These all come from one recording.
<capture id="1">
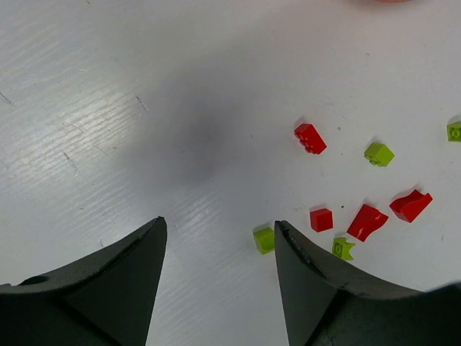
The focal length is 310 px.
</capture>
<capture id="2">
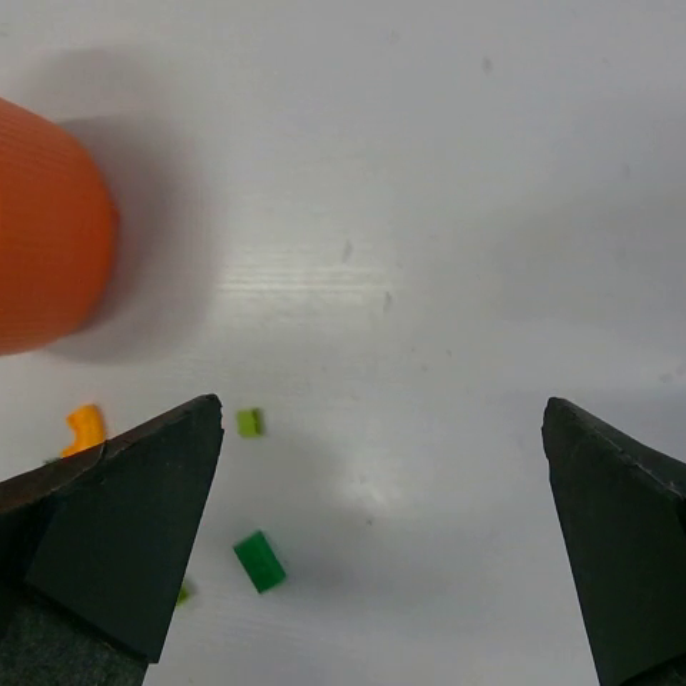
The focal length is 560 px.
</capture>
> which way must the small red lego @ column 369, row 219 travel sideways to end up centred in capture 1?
Left
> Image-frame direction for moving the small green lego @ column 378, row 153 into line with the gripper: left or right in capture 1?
Left
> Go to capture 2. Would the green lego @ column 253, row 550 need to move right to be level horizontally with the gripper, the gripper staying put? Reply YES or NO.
YES
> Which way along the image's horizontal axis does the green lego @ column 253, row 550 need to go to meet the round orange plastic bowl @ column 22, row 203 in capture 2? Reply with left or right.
Left
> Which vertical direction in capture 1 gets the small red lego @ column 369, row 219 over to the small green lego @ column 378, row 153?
Up
